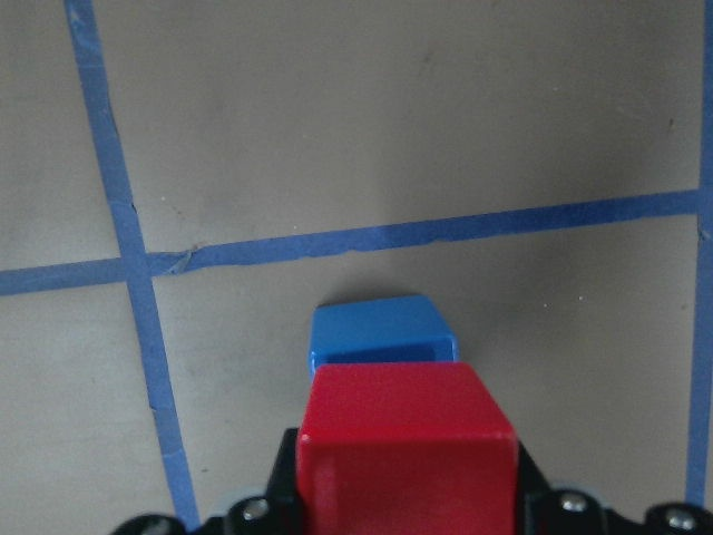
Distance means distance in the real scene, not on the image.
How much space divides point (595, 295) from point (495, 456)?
0.413ft

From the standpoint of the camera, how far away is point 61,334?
212mm

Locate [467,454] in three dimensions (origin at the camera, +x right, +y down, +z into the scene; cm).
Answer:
(2.4, 4.4, 12.0)

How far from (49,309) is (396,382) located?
0.152 meters

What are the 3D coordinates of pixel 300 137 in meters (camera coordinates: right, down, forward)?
(-0.024, -0.049, 0.200)

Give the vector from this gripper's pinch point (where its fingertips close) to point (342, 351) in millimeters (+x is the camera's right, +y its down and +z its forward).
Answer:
(-18, -31, 10)

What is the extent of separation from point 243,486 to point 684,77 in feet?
0.829

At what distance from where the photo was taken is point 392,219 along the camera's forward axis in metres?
0.209

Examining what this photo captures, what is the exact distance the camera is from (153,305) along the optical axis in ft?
0.693

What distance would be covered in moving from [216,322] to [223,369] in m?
0.021

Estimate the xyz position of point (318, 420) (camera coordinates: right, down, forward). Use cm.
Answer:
(-1.1, 3.8, 12.4)

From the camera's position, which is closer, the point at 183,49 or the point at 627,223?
the point at 183,49

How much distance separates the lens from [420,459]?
120 mm

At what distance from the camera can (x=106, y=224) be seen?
20.3cm

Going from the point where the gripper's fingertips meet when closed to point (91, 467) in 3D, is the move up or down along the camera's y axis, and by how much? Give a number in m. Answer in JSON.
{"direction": "down", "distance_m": 0.030}

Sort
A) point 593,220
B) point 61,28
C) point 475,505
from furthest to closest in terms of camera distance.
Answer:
point 593,220
point 61,28
point 475,505

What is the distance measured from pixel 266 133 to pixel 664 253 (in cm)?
17.3

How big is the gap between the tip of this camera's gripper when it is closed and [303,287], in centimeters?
8.2

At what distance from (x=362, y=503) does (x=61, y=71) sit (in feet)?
0.600

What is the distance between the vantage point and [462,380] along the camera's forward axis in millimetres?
147

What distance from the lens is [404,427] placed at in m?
0.122

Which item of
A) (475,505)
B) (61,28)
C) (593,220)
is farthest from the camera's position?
(593,220)

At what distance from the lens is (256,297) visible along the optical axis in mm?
213

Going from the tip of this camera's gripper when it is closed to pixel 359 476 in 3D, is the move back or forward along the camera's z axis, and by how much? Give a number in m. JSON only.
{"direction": "back", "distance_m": 0.040}

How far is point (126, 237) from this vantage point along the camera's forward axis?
20.5cm

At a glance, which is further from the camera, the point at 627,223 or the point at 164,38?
the point at 627,223
